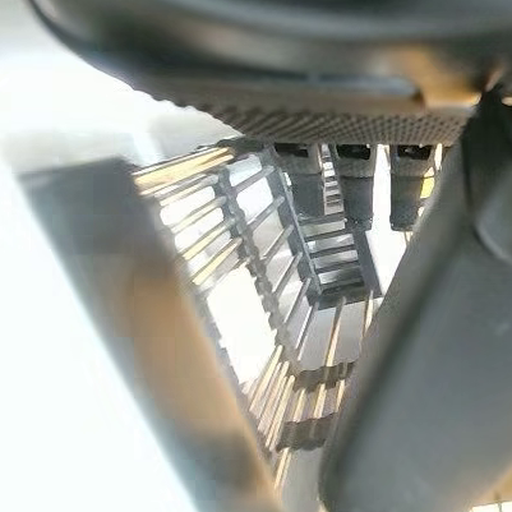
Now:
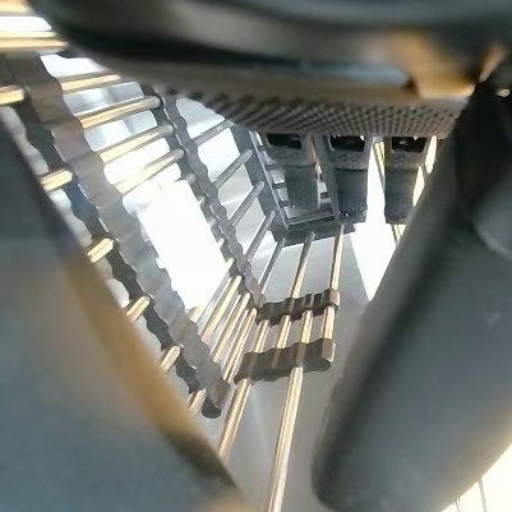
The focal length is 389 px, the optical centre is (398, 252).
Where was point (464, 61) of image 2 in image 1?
on the gripper
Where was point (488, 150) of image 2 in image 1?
on the gripper
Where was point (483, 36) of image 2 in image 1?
on the gripper
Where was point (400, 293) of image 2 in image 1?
on the gripper
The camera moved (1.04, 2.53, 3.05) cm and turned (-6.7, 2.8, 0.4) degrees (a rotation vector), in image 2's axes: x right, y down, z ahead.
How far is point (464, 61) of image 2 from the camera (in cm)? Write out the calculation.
In image 1: it moves with the camera, so can't triangulate
Depth: about 5.2 cm
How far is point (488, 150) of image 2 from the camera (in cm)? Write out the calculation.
In image 1: it moves with the camera, so can't triangulate
Depth: about 5.1 cm
